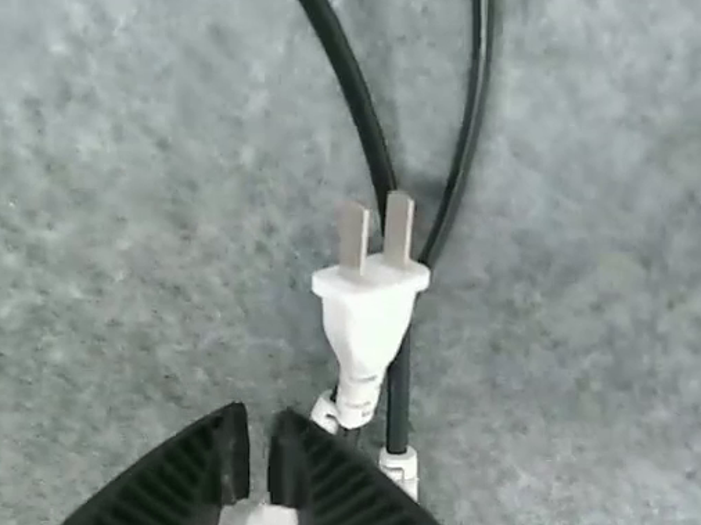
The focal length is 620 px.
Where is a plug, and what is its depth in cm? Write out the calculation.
Position in the image: (367, 291)
Endpoints: (312, 284), (408, 325)
Size in pixels = √((408 - 312)² + (325 - 284)²) = 104 px
Real size ≈ 2.3 cm
Depth = focal length · real size / size in pixels = 620 · 2.3 / 104 = 13.7 cm
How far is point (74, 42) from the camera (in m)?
0.128
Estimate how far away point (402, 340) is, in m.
0.151
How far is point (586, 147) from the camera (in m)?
0.135
